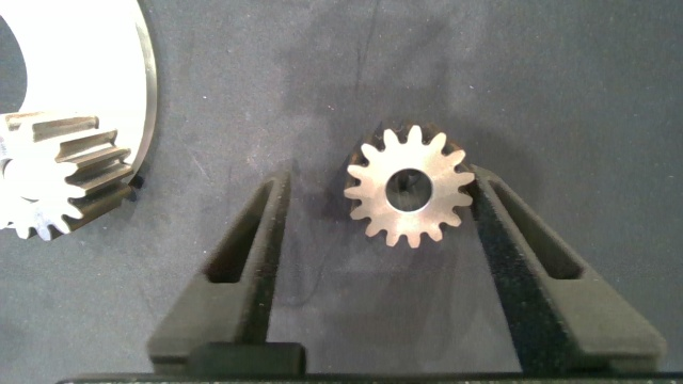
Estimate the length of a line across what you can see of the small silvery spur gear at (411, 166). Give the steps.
Real size ~ 3.6 cm
Edge pixels: (405, 235), (415, 124)
Size in the image = sqrt((415 - 405)**2 + (235 - 124)**2) = 111 px
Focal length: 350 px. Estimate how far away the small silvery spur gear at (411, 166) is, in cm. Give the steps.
Distance = focal length * real size / size in the image = 350 * 3.6 / 111 = 11.4 cm
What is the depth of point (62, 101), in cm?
12.8
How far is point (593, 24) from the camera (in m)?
0.113
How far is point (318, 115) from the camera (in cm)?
13.0
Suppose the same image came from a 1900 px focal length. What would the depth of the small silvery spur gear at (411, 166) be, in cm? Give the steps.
Distance = focal length * real size / size in the image = 1900 * 3.6 / 111 = 61.6 cm
